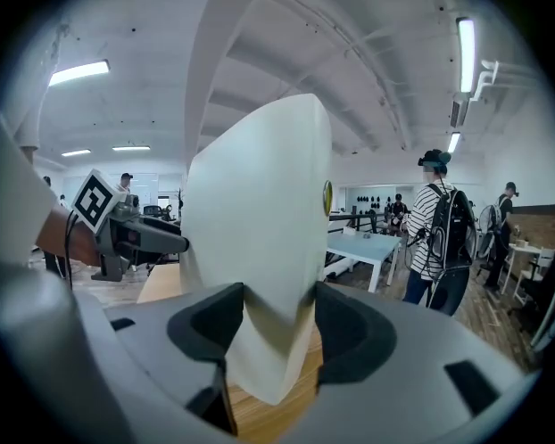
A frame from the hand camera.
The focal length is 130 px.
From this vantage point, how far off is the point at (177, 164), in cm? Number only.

420.3

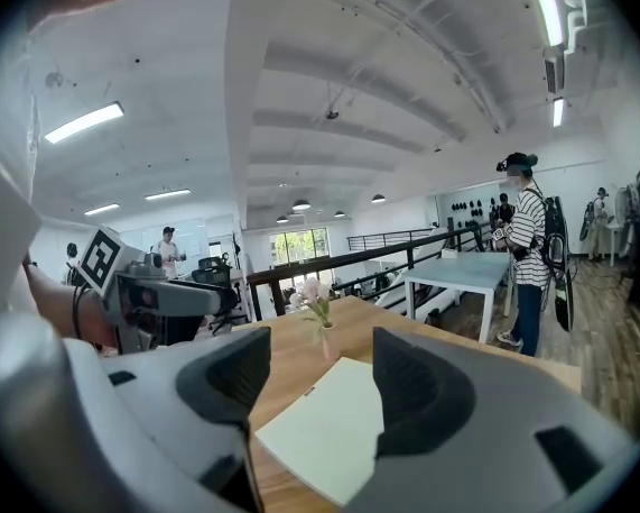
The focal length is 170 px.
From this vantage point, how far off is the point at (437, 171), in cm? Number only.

473.2

